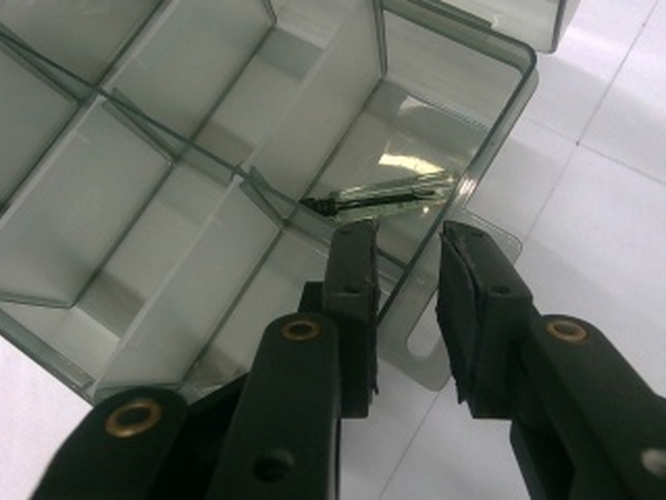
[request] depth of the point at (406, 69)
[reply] 151 mm.
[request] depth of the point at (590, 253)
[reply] 134 mm.
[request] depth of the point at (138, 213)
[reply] 163 mm.
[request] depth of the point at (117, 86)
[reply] 128 mm.
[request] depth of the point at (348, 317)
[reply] 76 mm.
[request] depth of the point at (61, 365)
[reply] 115 mm.
